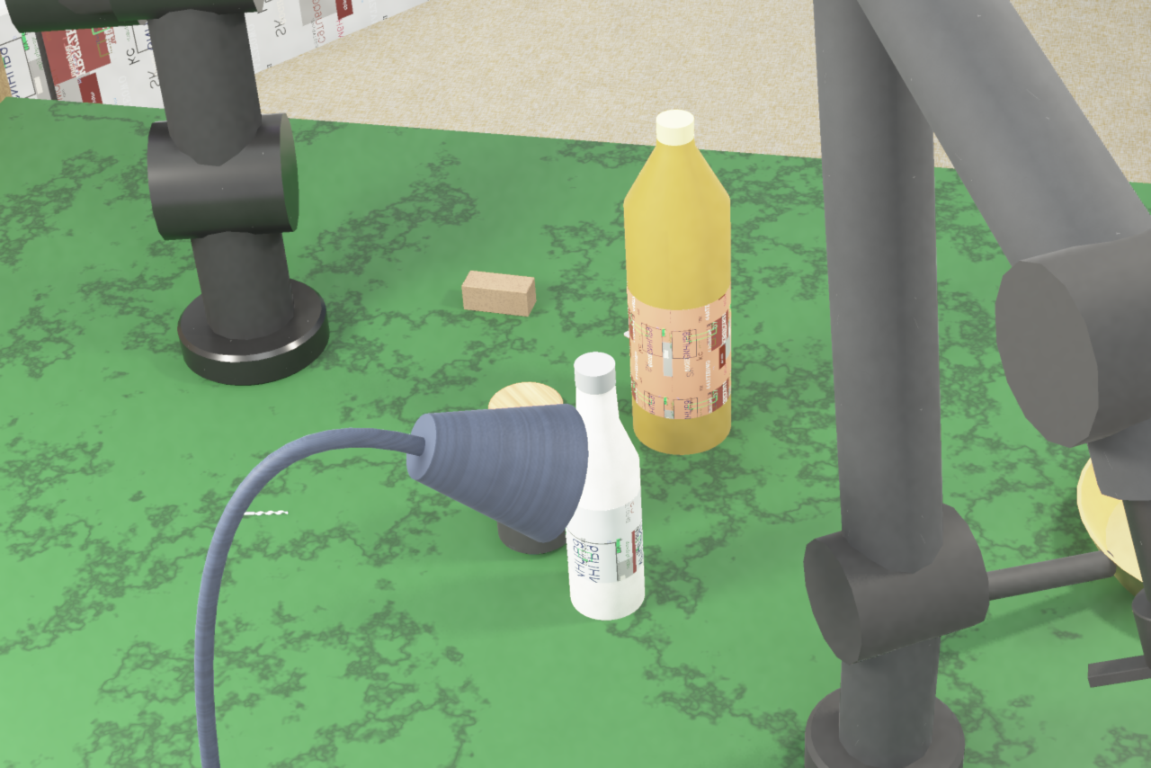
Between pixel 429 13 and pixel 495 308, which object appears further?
pixel 429 13

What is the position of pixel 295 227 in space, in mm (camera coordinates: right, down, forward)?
(-257, -143, 1745)

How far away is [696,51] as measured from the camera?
4.028m

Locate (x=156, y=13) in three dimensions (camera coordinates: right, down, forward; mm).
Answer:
(-352, -311, 1595)

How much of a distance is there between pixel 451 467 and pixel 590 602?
42.1cm

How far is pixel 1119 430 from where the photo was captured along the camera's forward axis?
33.11 inches

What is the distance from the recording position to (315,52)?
13.509 ft

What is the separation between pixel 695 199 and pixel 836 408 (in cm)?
37.5

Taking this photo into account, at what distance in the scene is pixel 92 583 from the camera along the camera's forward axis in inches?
62.22

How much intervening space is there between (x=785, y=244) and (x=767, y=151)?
1.774 metres

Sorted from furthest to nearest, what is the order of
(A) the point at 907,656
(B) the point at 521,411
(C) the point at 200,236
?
(C) the point at 200,236
(A) the point at 907,656
(B) the point at 521,411

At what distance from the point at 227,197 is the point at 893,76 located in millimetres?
783

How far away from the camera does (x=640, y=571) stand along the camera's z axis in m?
1.506

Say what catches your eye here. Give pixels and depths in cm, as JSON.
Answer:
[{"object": "bottle", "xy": [679, 295], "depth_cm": 157.3}]

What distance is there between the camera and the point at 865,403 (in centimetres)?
117.4

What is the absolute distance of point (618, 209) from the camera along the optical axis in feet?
6.592

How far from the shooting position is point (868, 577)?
4.008 ft

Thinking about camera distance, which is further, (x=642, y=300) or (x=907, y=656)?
(x=642, y=300)
